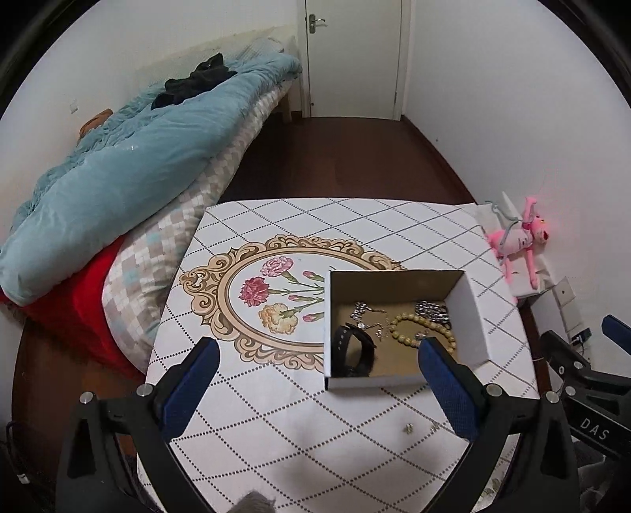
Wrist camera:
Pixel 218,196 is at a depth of 55.7 centimetres.
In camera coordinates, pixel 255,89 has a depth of 88.3 centimetres.
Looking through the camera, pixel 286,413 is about 23.8 centimetres away.
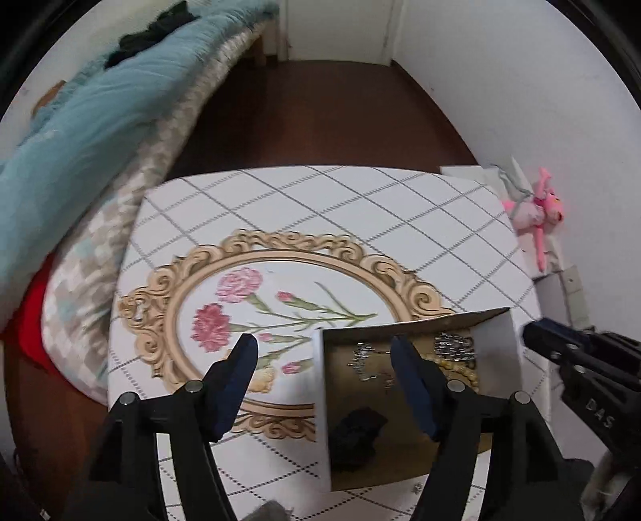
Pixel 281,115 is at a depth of 106.0 centimetres.
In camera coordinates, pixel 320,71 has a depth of 134.7 centimetres.
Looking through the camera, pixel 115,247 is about 26.6 centimetres away.
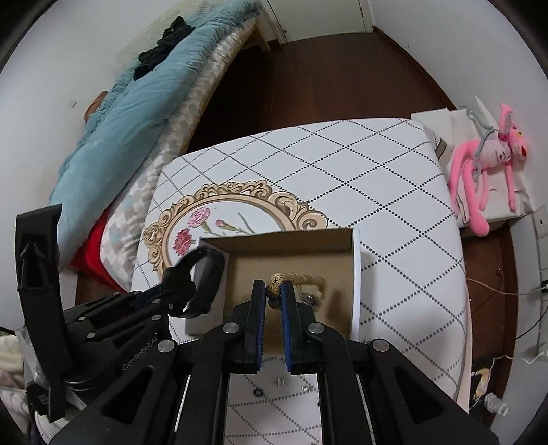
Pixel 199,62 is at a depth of 59.4 centimetres.
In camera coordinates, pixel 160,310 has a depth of 13.7 centimetres.
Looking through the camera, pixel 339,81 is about 97.3 centimetres away.
